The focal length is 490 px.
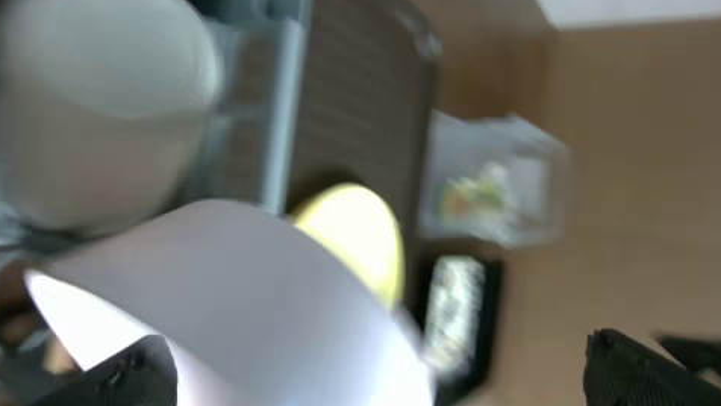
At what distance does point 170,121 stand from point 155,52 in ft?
0.075

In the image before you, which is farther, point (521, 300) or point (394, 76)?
point (521, 300)

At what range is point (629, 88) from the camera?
0.932 metres

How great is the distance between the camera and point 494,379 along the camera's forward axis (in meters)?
0.885

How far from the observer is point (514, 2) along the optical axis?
0.767m

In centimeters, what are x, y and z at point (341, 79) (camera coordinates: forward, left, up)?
(40.0, 1.5, 10.1)

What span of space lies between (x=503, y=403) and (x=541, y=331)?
167mm

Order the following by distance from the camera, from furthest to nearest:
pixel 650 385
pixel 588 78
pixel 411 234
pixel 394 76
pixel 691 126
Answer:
pixel 588 78 → pixel 691 126 → pixel 411 234 → pixel 394 76 → pixel 650 385

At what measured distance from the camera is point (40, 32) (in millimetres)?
128

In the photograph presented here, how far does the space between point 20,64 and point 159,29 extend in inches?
1.43

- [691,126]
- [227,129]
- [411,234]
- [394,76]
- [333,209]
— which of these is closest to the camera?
[227,129]

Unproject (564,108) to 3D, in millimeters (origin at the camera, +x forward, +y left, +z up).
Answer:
(991, -419, 195)

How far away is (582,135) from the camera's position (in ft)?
3.190

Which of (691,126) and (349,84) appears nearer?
(349,84)

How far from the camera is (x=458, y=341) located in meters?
0.685

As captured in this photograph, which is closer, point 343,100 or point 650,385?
point 650,385

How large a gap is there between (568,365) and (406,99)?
2.454ft

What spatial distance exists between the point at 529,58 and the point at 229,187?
2.590ft

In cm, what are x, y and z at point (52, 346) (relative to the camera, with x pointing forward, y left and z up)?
(22.5, 13.8, -6.4)

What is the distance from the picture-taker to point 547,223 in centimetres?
73.2

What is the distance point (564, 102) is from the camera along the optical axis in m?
0.991

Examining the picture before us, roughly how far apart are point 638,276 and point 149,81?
98.8 cm

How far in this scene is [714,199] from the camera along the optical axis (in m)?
0.857
